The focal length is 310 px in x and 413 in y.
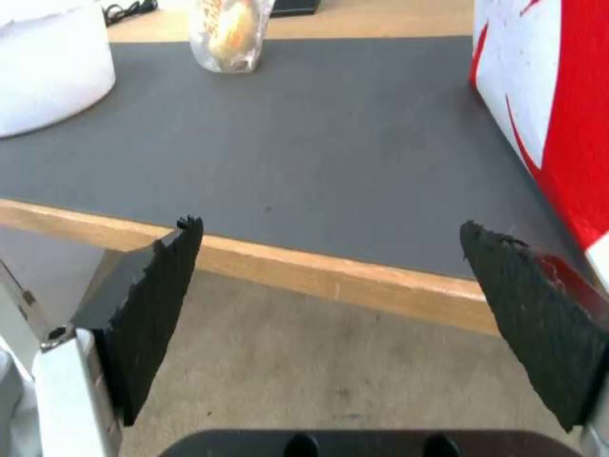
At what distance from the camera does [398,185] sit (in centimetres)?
28.1

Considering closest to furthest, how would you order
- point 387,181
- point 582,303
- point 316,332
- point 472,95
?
1. point 582,303
2. point 387,181
3. point 472,95
4. point 316,332

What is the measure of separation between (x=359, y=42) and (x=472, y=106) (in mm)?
227

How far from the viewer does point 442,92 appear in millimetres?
379

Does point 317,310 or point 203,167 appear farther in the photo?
point 317,310

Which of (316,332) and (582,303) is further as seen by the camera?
(316,332)

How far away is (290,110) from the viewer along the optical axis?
1.270ft

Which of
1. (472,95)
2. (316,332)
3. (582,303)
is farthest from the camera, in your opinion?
(316,332)

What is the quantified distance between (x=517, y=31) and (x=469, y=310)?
0.16m

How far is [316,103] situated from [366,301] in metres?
0.22

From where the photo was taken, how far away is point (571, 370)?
0.08 m

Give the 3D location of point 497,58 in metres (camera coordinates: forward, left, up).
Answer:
(0.274, -0.169, 0.113)

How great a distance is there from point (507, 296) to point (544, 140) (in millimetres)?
163

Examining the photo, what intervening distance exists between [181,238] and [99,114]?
1.391 feet

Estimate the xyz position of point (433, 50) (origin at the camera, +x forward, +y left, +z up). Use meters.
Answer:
(0.460, -0.189, 0.198)

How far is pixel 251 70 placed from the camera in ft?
1.48

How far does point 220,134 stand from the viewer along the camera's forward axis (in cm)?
36.8

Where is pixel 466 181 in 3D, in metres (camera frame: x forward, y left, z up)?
(0.275, -0.142, 0.031)

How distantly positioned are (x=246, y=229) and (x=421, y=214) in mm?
147

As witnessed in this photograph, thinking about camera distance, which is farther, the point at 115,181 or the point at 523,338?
the point at 115,181

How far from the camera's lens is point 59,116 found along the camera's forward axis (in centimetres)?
39.6

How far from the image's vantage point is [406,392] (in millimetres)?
957

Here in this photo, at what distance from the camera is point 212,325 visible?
1.17 m
